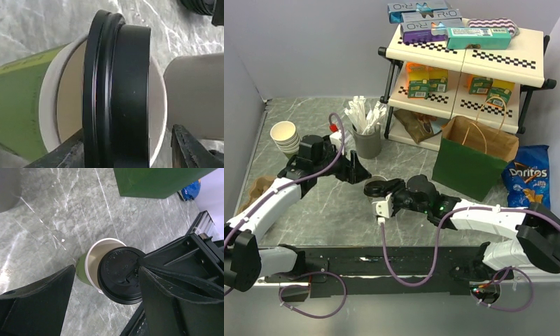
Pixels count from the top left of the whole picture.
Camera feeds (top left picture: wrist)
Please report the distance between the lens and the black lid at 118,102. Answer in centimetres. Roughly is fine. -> Approximately 13 centimetres.
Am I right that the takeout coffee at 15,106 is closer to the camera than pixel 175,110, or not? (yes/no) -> Yes.
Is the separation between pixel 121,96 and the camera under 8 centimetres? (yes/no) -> No.
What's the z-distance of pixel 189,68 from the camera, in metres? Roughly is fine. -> Approximately 0.38 metres.
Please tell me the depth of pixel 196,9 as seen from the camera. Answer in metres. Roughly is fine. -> Approximately 0.42 metres.
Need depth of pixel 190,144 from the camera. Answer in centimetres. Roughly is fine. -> Approximately 12 centimetres.
